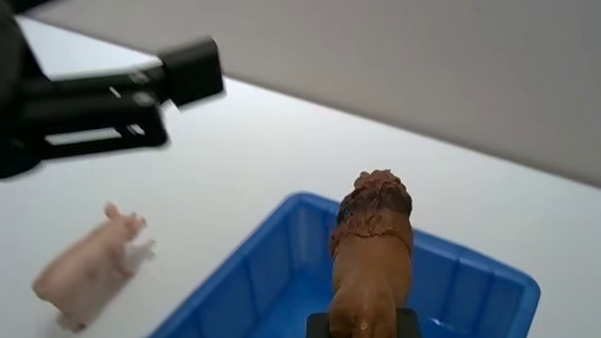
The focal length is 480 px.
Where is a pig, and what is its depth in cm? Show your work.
Location: (91, 267)
Endpoints: (55, 307), (142, 217)
Apparent size = sqrt((142 - 55)^2 + (307 - 217)^2) = 125 px
Actual size ≈ 8.7 cm
Depth = focal length * actual size / apparent size = 480 * 8.7 / 125 = 33.4 cm
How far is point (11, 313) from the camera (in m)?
0.36
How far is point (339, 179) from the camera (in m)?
0.48
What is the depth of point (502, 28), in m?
0.44
